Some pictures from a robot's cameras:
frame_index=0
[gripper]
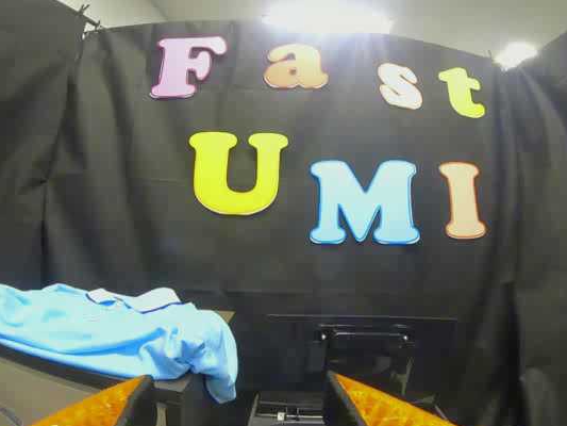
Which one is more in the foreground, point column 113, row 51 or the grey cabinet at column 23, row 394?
The grey cabinet at column 23, row 394 is closest.
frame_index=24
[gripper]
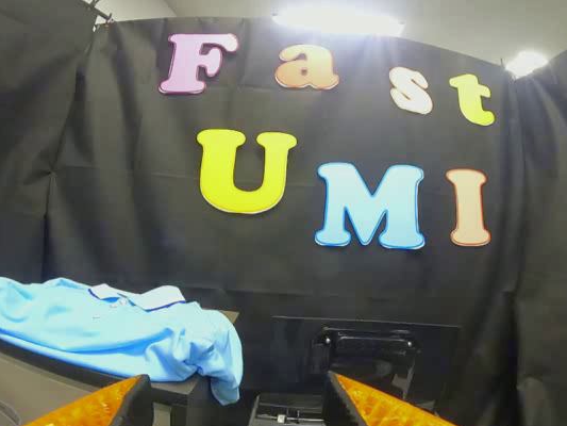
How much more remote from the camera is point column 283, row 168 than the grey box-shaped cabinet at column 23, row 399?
It's 859 mm deeper.
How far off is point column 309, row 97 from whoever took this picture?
That's 1163 mm.
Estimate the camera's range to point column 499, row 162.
1124 mm or so.
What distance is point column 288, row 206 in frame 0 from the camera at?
1109 mm, roughly.
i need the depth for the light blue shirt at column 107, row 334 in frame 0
Maybe 317 mm.
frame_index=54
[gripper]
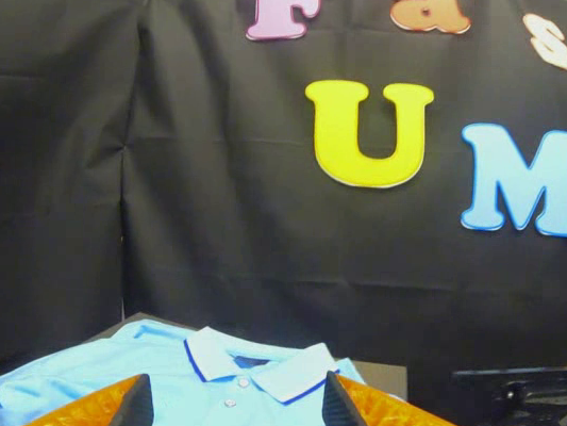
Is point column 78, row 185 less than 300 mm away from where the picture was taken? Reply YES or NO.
NO
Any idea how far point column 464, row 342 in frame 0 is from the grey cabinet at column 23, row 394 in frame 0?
Looks like 1243 mm.
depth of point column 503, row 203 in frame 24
Maybe 1086 mm.
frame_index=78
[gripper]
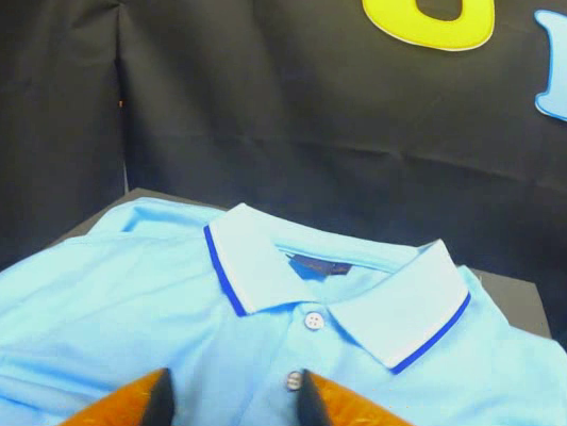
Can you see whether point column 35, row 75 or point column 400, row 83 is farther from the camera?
My answer is point column 400, row 83.
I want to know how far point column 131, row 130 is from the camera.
Looks like 643 mm.
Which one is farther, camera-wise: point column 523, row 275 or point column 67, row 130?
Point column 523, row 275, I'd say.
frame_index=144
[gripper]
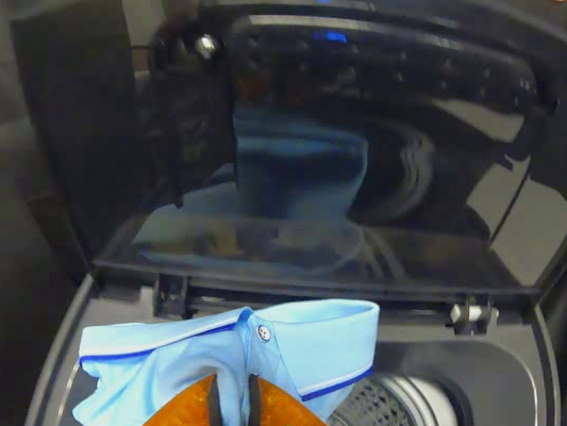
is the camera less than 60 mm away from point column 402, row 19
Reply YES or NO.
NO
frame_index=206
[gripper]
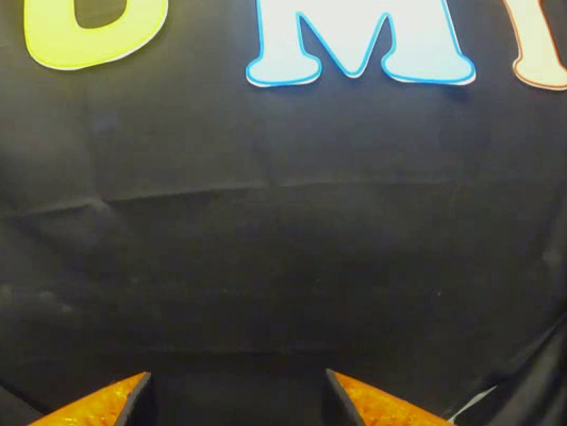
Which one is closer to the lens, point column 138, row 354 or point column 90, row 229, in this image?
That's point column 90, row 229.
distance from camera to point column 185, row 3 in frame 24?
Point column 185, row 3 in frame 24 sits about 2368 mm away.
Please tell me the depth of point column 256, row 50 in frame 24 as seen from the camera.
It's roughly 1177 mm from the lens.
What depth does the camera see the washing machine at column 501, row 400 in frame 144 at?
I'd say 181 mm.
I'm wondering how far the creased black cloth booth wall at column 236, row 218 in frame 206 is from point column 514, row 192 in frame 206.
approx 509 mm
